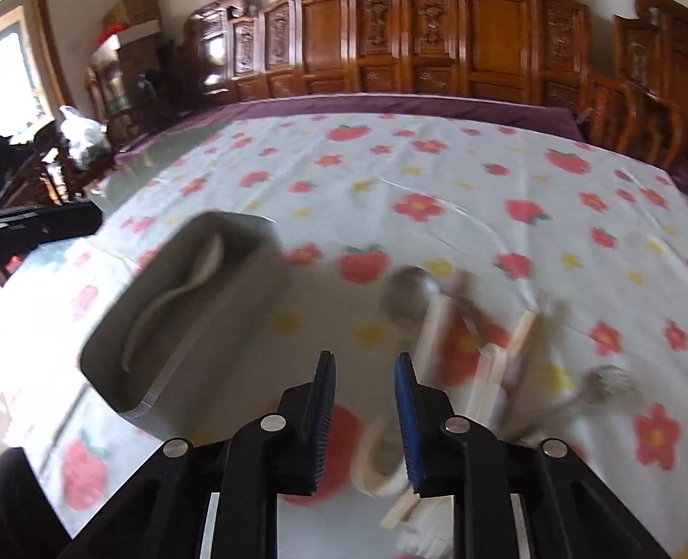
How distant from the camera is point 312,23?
1.07 metres

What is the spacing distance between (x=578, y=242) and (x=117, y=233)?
0.67 metres

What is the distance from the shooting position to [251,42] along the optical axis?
48.55 inches

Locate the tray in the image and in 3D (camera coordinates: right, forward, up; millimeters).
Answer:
[105, 349], at (-227, 238, -65)

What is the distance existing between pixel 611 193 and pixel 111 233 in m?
0.80

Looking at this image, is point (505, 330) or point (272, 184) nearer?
point (505, 330)

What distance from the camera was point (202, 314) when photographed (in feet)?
0.94

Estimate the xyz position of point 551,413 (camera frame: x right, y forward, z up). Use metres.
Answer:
(0.135, 0.167, -0.089)

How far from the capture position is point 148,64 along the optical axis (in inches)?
53.88

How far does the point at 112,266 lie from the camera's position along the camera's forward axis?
0.39 meters

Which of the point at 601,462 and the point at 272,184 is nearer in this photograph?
the point at 601,462

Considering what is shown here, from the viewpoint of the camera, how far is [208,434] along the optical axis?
20.7 cm

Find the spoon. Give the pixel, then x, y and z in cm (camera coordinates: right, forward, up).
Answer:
(178, 292), at (-16.6, 29.3, -1.2)

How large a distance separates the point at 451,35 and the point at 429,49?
10.4 cm

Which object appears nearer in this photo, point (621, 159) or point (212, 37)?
point (621, 159)

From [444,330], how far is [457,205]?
17.2 centimetres

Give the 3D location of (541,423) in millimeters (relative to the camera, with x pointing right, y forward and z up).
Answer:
(127, 166, -94)

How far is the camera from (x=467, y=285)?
26.4 centimetres

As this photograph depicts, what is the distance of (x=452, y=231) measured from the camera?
1.033 feet
